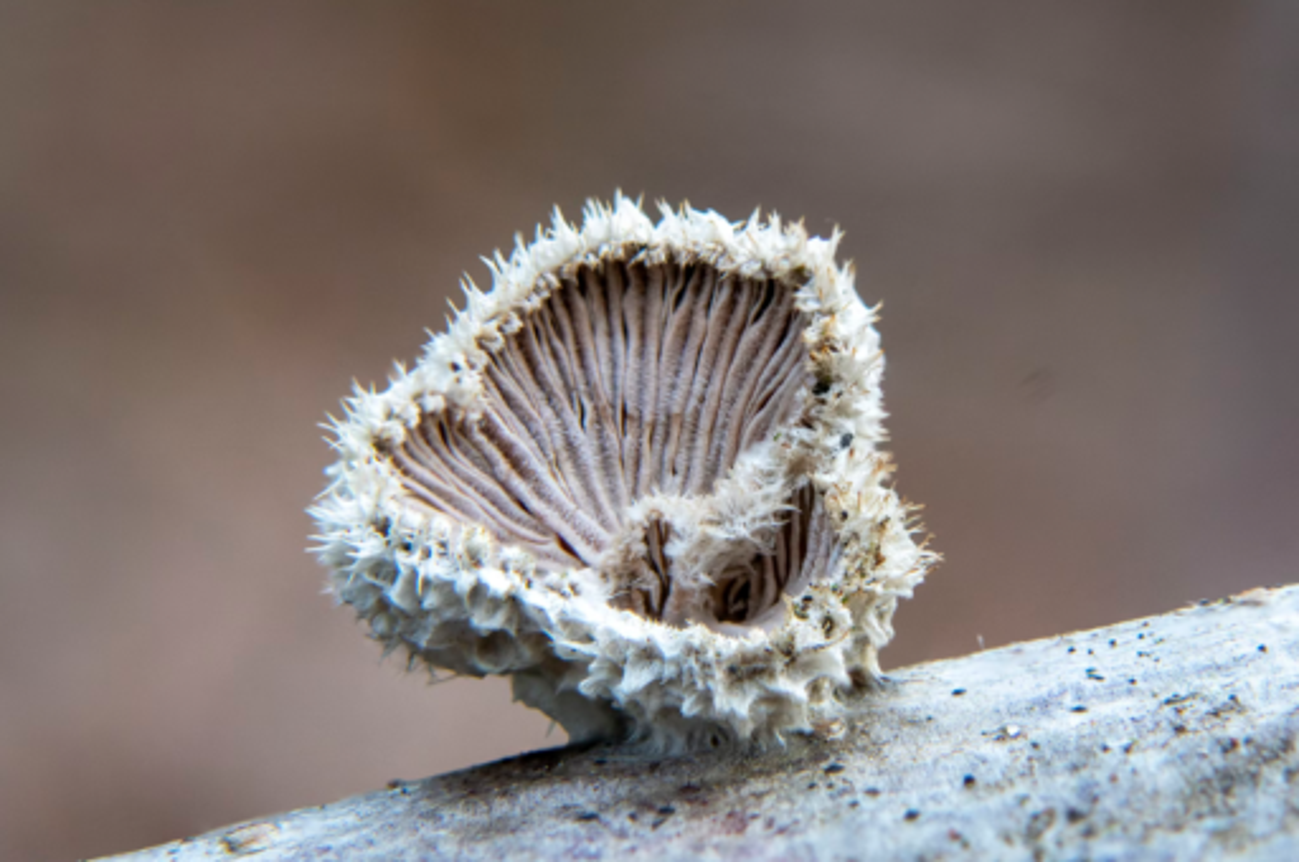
**What's the actual width across the mushroom at [638, 485]? I need it in inches.**
0.7 inches

**Estimate how far from the lens the mushroom at [638, 485] is. I need it in inches.**
1.4 inches

